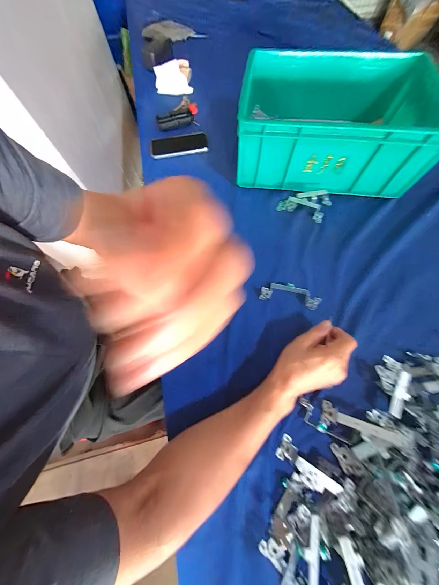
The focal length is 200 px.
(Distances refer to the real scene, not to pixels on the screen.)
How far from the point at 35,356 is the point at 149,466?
196 millimetres

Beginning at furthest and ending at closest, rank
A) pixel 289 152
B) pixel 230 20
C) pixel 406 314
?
pixel 230 20, pixel 289 152, pixel 406 314

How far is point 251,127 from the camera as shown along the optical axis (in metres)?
0.375

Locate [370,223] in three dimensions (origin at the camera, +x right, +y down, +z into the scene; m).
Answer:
(0.348, -0.159, 0.448)

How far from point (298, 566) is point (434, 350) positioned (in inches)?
14.75

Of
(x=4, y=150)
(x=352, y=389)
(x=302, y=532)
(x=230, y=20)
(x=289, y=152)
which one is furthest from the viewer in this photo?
(x=230, y=20)

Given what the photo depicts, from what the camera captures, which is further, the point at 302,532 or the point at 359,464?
the point at 359,464

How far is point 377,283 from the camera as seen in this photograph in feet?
1.289

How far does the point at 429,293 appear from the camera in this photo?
38.1 centimetres

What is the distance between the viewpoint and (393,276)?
399mm

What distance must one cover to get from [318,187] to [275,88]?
1.088 ft

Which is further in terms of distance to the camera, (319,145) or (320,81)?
(320,81)

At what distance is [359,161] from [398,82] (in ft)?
0.985

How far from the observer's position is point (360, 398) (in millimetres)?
313

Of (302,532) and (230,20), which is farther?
(230,20)

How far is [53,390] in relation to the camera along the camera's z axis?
23.6 cm

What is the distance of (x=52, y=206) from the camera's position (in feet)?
0.725

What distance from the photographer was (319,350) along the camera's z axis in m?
0.279

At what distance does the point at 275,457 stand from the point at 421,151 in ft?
1.962

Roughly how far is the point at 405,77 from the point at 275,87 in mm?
303

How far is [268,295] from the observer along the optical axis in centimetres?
37.8

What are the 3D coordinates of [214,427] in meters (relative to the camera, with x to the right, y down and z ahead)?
(-0.007, 0.191, 0.275)

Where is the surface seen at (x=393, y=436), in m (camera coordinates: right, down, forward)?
(0.222, 0.184, 0.249)
